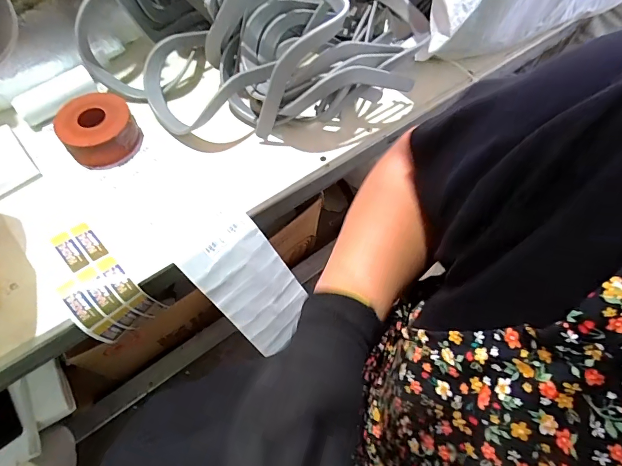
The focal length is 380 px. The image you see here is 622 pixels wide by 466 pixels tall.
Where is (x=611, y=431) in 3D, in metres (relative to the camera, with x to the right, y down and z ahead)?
(0.117, 0.078, 0.158)

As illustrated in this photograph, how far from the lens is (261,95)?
0.517 m

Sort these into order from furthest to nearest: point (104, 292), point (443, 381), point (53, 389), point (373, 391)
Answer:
1. point (53, 389)
2. point (104, 292)
3. point (373, 391)
4. point (443, 381)

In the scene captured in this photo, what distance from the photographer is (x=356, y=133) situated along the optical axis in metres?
0.576

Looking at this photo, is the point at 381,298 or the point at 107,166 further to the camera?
the point at 107,166

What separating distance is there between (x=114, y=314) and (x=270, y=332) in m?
0.214

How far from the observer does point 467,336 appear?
0.210 metres

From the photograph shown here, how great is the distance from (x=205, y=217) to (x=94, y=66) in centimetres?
30.2

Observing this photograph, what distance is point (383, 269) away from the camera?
0.303 metres

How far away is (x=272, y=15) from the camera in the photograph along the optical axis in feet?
1.774

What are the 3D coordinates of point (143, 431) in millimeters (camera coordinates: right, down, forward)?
(-183, 216, 411)

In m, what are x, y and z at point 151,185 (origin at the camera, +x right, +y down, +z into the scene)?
(-0.221, -0.066, 0.511)

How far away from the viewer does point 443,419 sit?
22.4 centimetres

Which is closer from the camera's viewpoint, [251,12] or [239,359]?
[251,12]

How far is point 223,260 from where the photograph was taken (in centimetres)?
47.8

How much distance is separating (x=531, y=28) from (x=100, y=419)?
105.2cm

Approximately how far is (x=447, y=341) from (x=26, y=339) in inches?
17.17

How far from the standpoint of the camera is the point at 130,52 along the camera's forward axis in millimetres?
633

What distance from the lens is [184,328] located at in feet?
2.710

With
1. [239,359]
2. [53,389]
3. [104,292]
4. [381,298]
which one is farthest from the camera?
[239,359]

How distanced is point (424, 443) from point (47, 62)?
688 mm

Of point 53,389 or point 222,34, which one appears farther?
point 53,389

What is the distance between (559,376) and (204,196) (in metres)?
0.433
